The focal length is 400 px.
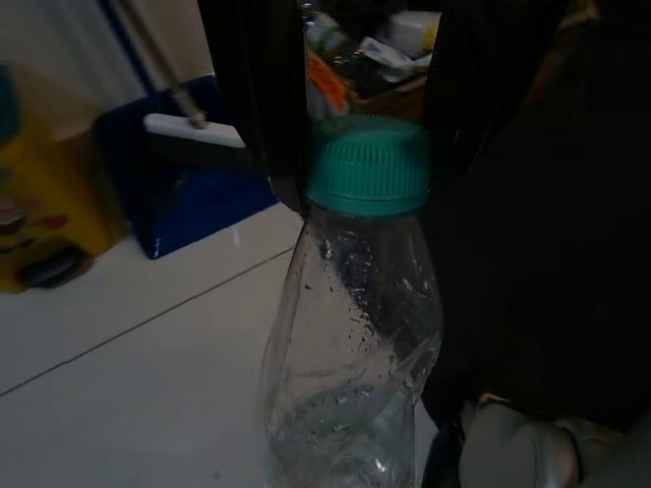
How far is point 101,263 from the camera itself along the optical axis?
0.689 m

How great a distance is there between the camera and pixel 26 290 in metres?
0.655

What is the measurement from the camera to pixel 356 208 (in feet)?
0.280

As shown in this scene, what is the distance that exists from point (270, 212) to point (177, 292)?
214mm

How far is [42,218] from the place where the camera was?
0.564m

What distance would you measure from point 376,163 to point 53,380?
687 millimetres

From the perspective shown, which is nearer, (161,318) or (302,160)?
(302,160)

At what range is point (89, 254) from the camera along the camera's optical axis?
690 millimetres

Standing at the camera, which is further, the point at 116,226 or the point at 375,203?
the point at 116,226

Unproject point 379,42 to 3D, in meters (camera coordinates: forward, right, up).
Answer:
(0.748, 0.101, 0.391)

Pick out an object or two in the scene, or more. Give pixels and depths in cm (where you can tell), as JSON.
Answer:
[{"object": "green cap", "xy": [369, 162], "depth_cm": 8.0}, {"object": "clear plastic bottle", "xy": [356, 336]}, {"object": "blue dustpan", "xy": [183, 183], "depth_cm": 77.6}]

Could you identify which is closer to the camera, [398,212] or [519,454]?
[398,212]

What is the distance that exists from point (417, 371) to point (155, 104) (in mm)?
743

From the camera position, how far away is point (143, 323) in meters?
0.637

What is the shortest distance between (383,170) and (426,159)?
0.039 ft

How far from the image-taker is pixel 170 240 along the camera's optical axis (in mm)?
712

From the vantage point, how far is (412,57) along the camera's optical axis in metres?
0.731

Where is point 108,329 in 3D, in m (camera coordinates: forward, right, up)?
(0.631, -0.341, -0.122)
